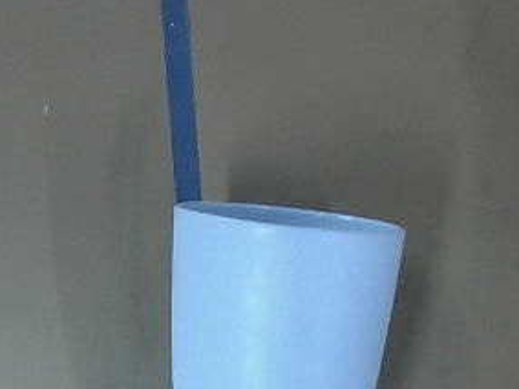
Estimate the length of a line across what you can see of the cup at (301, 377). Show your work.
Actual span: about 6.9 cm
Opposite edges: (172, 365), (376, 384)
Apparent span = sqrt((376 - 172)^2 + (384 - 365)^2) = 205 px
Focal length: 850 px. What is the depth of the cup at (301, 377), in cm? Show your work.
Distance = focal length * actual span / apparent span = 850 * 6.9 / 205 = 28.6 cm
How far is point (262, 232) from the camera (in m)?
0.258
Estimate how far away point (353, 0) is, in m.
0.323
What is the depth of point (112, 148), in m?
0.327
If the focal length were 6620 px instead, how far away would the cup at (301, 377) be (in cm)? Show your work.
Distance = focal length * actual span / apparent span = 6620 * 6.9 / 205 = 222.8 cm
